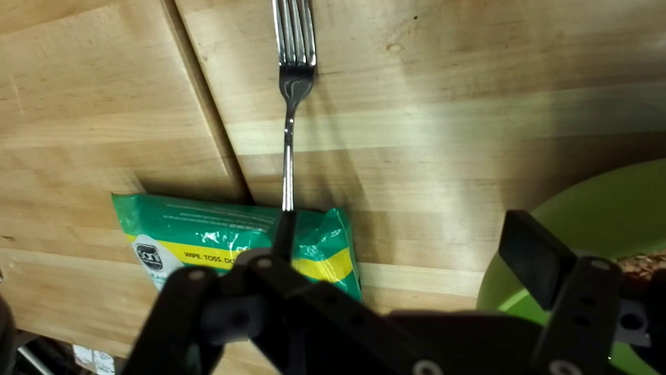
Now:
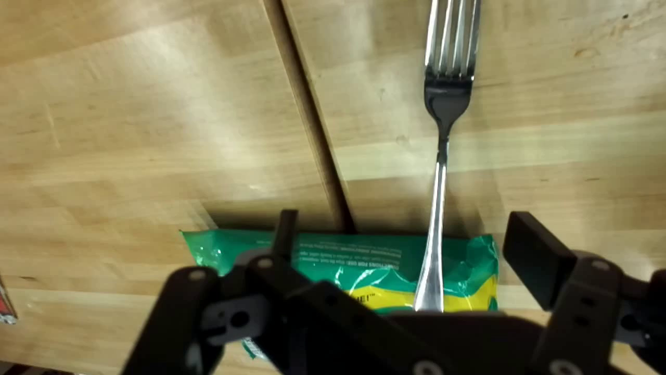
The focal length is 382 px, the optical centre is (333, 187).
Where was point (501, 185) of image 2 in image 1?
[356, 165]
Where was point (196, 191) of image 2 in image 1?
[128, 160]
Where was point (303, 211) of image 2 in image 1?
[210, 182]
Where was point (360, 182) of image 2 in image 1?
[250, 156]
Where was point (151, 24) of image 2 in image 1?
[81, 10]
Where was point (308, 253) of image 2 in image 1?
[202, 216]
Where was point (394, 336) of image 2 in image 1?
on the gripper
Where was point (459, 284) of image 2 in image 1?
[310, 248]
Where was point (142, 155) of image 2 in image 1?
[85, 124]
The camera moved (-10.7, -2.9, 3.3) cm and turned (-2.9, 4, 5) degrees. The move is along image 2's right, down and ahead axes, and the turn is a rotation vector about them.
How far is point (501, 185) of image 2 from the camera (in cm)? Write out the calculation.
Match in image 1: (356, 165)
Lens distortion: small
With the camera's turn undone = (356, 165) rotated by (2.9, -4, -5) degrees = (327, 145)
Parallax in x = 327 − 501 = -174 px
Pixels from centre = 327 − 333 = -6 px
Depth = (focal length × move right − pixels from centre × move ahead) ÷ parallax = (382 × (-10.7) − (-6) × 3.3) ÷ (-174) = (-4087.4 − (-19.8)) ÷ (-174) = -4067.6 ÷ (-174) = 23.4 cm
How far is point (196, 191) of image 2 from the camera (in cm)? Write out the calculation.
Match in image 1: (128, 160)
Lens distortion: small
With the camera's turn undone = (128, 160) rotated by (2.9, -4, -5) degrees = (89, 159)
Parallax in x = 89 − 196 = -107 px
Pixels from centre = 89 − 333 = -244 px
Depth = (focal length × move right − pixels from centre × move ahead) ÷ parallax = (382 × (-10.7) − (-244) × 3.3) ÷ (-107) = (-4087.4 − (-805.2)) ÷ (-107) = -3282.2 ÷ (-107) = 30.7 cm
